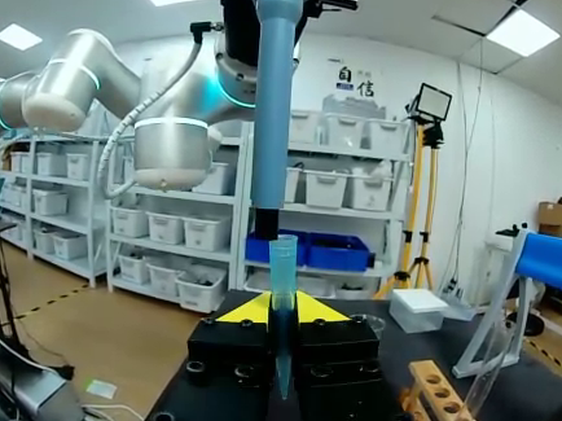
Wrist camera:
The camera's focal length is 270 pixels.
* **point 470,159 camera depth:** 224cm
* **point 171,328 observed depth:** 172cm
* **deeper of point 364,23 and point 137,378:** Point 364,23
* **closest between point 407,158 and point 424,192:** Point 407,158
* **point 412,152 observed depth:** 174cm
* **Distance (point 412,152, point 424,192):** 71cm
